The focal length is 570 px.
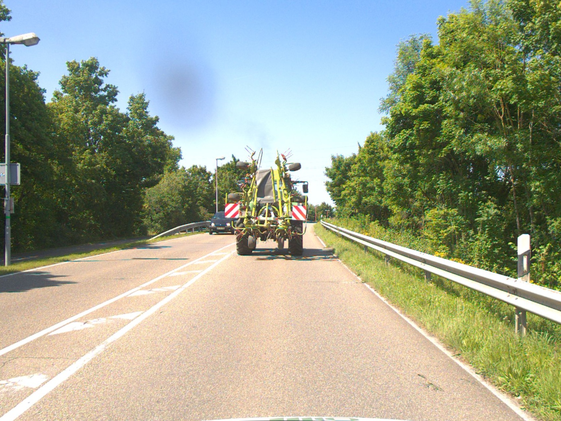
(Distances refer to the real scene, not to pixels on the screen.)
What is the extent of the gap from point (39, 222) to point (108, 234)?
8416 millimetres

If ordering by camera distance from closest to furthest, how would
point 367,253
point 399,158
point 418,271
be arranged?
point 418,271 → point 367,253 → point 399,158

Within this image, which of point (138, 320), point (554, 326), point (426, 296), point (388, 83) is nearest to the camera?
point (554, 326)

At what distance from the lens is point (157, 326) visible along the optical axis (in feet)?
24.2

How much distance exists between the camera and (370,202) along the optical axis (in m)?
48.3

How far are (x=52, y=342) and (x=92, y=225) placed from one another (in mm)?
31506

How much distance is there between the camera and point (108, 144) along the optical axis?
3954 centimetres

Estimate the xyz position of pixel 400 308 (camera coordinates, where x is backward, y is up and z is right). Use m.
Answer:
(-8.78, -1.45, 1.87)

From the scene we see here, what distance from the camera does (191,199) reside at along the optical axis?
199ft

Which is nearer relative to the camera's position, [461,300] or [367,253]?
[461,300]

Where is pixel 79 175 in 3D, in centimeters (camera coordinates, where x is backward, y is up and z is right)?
(-3236, 192, -1148)

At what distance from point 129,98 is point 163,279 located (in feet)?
98.4

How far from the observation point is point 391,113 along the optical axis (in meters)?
22.7

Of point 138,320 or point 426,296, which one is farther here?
point 426,296

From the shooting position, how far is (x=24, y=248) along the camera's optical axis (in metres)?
27.7

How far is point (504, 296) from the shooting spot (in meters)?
6.82

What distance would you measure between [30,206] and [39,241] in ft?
6.69

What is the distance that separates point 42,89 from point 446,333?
890 inches

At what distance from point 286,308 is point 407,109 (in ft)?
46.0

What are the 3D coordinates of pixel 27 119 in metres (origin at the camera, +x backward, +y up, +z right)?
(-23.32, 3.58, -10.38)

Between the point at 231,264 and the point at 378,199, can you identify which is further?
the point at 378,199

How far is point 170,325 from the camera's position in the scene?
7394 millimetres

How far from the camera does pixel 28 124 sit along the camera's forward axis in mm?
22533
